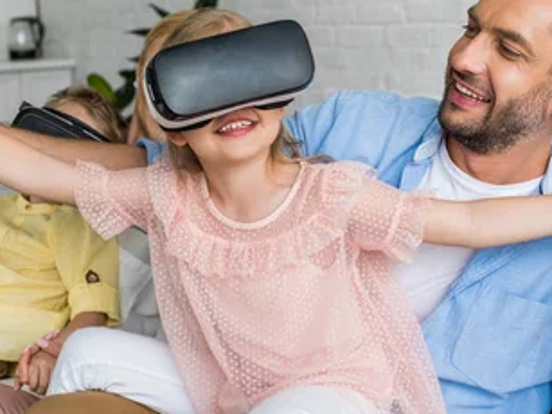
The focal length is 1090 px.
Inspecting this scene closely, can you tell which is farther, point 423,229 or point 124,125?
point 124,125

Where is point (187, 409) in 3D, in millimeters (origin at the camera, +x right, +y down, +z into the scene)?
(-134, 307, 1654)

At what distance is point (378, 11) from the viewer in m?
4.12

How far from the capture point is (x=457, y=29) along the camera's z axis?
3787 mm

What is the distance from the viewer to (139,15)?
5632 millimetres

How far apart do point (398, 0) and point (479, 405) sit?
8.61ft

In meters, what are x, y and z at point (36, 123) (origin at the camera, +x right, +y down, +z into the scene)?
(-0.44, -0.15, 2.01)

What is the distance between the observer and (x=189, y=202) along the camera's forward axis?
64.8 inches

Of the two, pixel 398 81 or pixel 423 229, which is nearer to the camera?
pixel 423 229

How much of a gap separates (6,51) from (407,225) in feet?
18.0

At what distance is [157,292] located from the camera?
5.57 feet

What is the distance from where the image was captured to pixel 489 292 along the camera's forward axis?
163 centimetres

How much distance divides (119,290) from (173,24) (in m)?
0.50

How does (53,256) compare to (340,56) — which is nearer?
(53,256)

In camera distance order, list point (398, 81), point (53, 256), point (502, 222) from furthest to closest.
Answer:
1. point (398, 81)
2. point (53, 256)
3. point (502, 222)

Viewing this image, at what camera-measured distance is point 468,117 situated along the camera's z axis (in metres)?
1.66

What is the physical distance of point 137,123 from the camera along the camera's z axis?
2178 millimetres

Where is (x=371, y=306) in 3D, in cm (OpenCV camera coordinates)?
(14, 15, 161)

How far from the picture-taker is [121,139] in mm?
2219

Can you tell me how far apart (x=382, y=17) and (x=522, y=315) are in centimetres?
264

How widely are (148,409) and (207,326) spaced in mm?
166

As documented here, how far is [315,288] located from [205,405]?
0.80ft

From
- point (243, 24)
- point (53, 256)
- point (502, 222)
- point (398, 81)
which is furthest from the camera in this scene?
point (398, 81)
